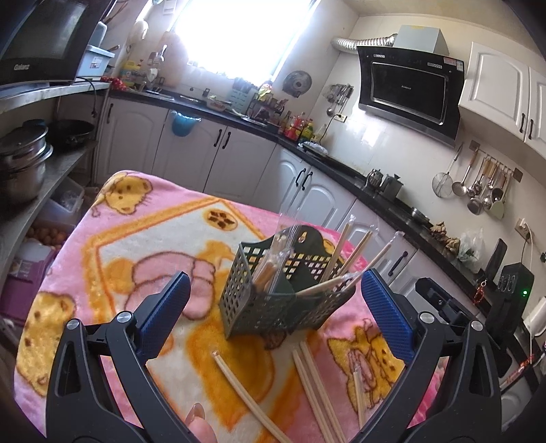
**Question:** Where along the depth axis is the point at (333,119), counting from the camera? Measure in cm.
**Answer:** about 179.7cm

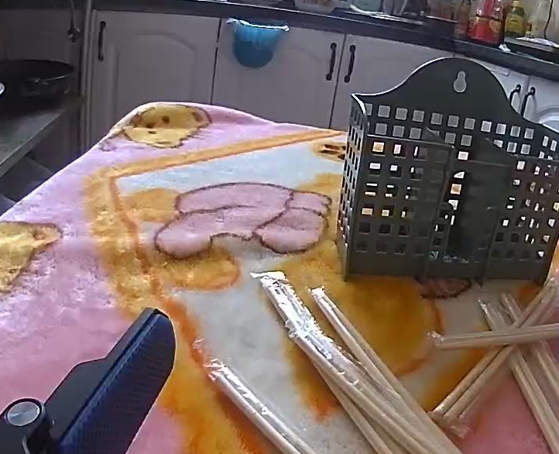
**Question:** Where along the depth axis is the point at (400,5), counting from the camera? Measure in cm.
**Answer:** about 183.6cm

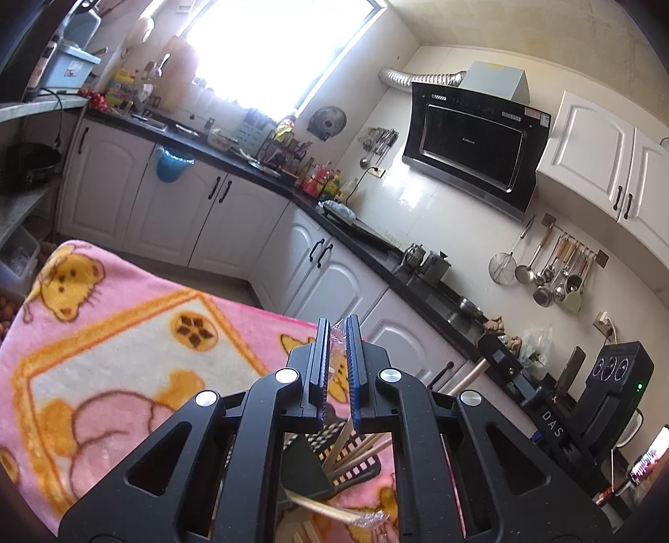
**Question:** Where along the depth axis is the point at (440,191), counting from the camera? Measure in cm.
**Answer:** about 144.1cm

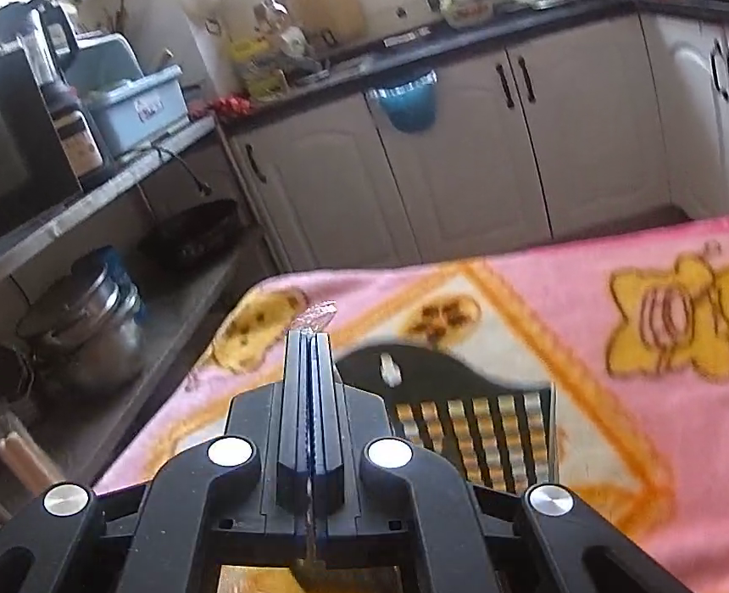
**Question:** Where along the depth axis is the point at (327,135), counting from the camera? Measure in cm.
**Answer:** about 141.3cm

